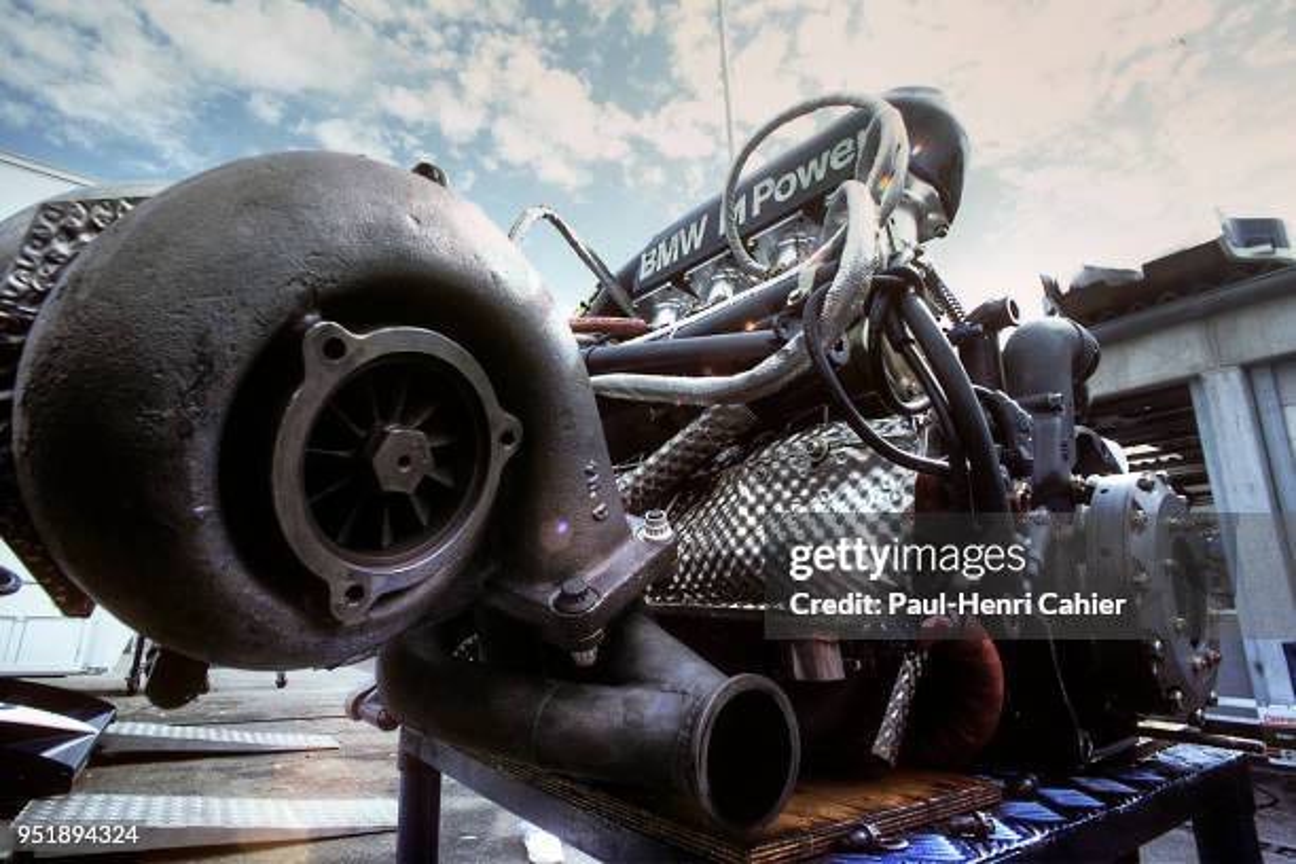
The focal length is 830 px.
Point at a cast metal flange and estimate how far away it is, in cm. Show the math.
Pixel: (386, 460)
Endpoints: (348, 621), (418, 329)
Apparent size = sqrt((418 - 348)^2 + (621 - 329)^2) = 300 px
Real size ≈ 11.5 cm
Depth = focal length * real size / apparent size = 830 * 11.5 / 300 = 31.8 cm
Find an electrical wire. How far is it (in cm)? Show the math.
Pixel: (848, 403)
Endpoints: (801, 312), (920, 473)
Apparent size = sqrt((920 - 801)^2 + (473 - 312)^2) = 200 px
Real size ≈ 10.7 cm
Depth = focal length * real size / apparent size = 830 * 10.7 / 200 = 44.4 cm
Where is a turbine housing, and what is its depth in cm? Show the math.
Pixel: (320, 420)
Endpoints: (28, 350), (670, 547)
Apparent size = sqrt((670 - 28)^2 + (547 - 350)^2) = 672 px
Real size ≈ 24.4 cm
Depth = focal length * real size / apparent size = 830 * 24.4 / 672 = 30.1 cm
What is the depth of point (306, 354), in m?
0.289
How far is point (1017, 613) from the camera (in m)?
0.471
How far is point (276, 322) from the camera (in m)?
0.291
